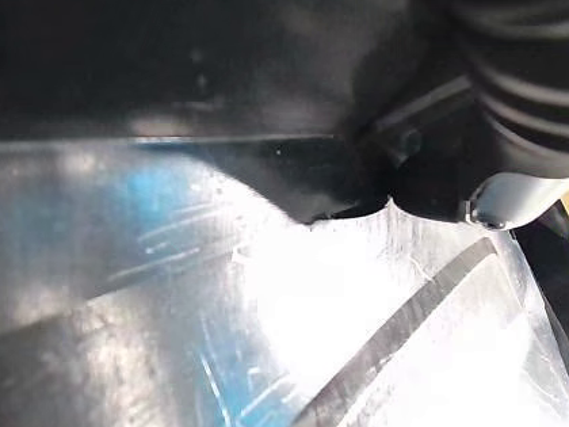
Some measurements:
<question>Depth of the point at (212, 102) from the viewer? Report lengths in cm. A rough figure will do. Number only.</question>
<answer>8</answer>
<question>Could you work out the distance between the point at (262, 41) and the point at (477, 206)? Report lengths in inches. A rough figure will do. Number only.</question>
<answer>2</answer>
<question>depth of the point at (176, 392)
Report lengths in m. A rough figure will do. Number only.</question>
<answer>0.07</answer>
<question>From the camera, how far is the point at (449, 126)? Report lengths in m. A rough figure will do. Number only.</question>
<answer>0.08</answer>
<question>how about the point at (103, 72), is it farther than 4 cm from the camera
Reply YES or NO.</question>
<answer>YES</answer>
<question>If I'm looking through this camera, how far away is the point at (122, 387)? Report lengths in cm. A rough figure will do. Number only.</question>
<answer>7</answer>
